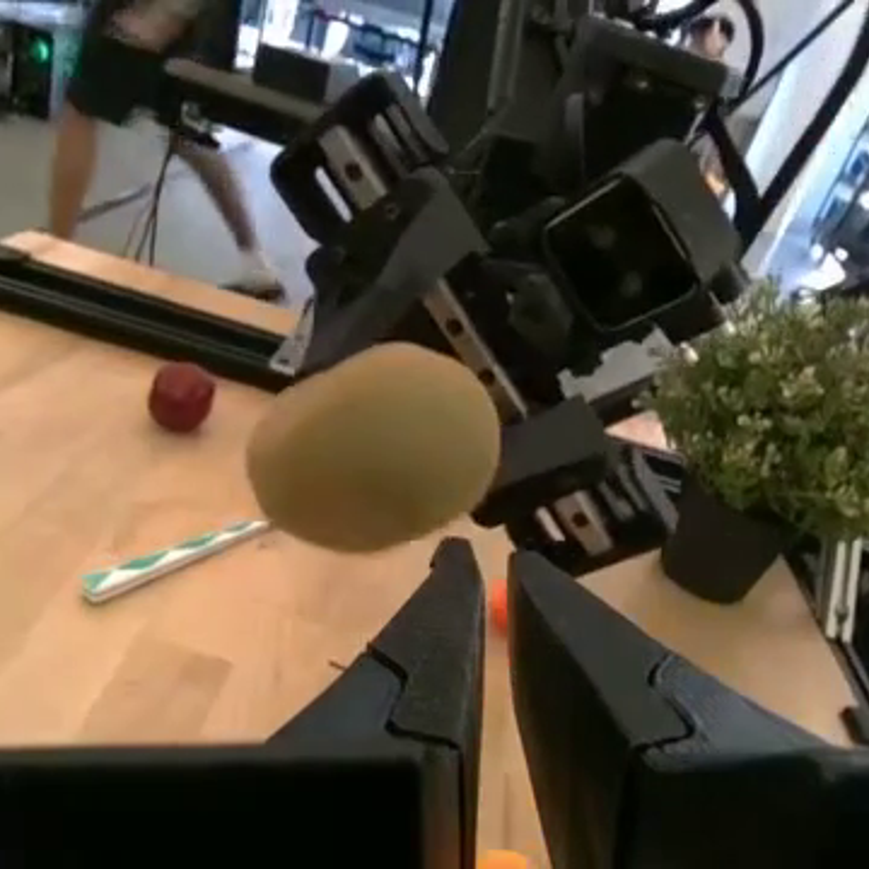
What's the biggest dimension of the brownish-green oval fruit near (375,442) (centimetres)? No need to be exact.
6 centimetres
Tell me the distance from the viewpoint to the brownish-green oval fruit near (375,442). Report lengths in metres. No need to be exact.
0.17 metres
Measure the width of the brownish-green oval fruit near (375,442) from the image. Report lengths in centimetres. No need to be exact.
4 centimetres
